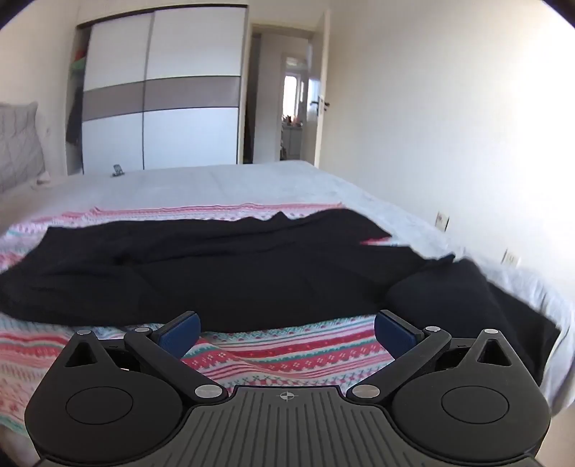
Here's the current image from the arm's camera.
How long would a straight line from the spot at x=258, y=51 to the spot at x=219, y=31 be?
Options: 11.1 ft | 4.8 ft | 7.3 ft
Answer:
4.8 ft
How long would a straight line from the spot at x=362, y=115 to the spot at x=371, y=343 be?
Options: 13.8 ft | 65.4 ft | 30.1 ft | 6.3 ft
Answer:
6.3 ft
How long would a straight line from the spot at x=104, y=126 to the spot at x=212, y=119 be?
Options: 2.3 ft | 3.4 ft | 7.7 ft | 5.1 ft
Answer:
3.4 ft
Please report the distance between the lens and the spot at x=362, y=115.
Options: 8.9 ft | 20.0 ft | 13.3 ft | 5.9 ft
Answer:
5.9 ft
From this vantage point, how far off is the spot at x=258, y=51?
Options: 4.9 ft | 9.5 ft
Answer:
9.5 ft
I'm trying to figure out if the spot at x=371, y=343 or the spot at x=219, y=31 is closer to the camera. Which?
Options: the spot at x=219, y=31 | the spot at x=371, y=343
Answer:
the spot at x=371, y=343
